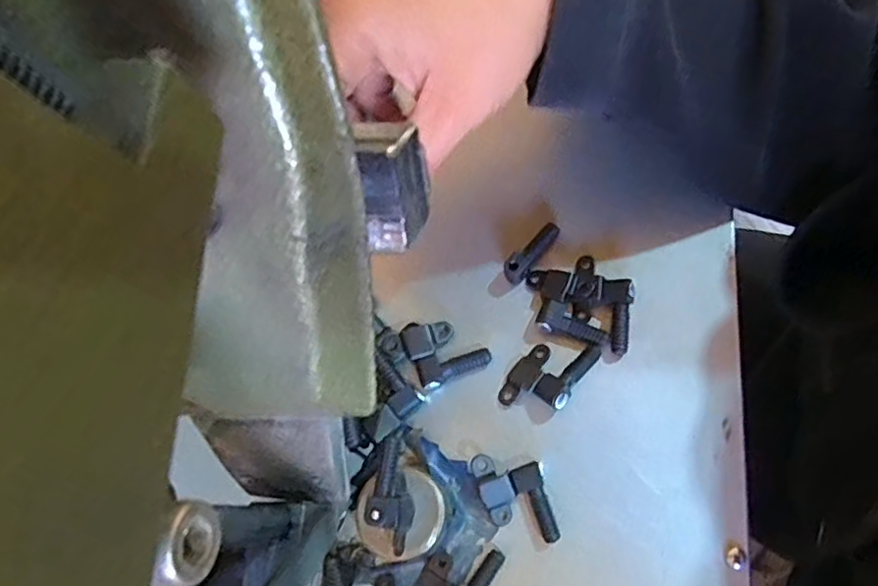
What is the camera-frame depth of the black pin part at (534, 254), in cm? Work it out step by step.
Opposite edges: (554, 223), (507, 281)
Real span across the view: about 3.7 cm
Apparent span = sqrt((554 - 507)^2 + (281 - 223)^2) = 75 px
Focal length: about 620 px
Depth = focal length * real span / apparent span = 620 * 3.7 / 75 = 30.6 cm
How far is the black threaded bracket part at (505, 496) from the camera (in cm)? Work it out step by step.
Opposite edges: (524, 464), (548, 545)
Real span across the view: about 3.9 cm
Apparent span = sqrt((548 - 524)^2 + (545 - 464)^2) = 84 px
Depth = focal length * real span / apparent span = 620 * 3.9 / 84 = 28.8 cm
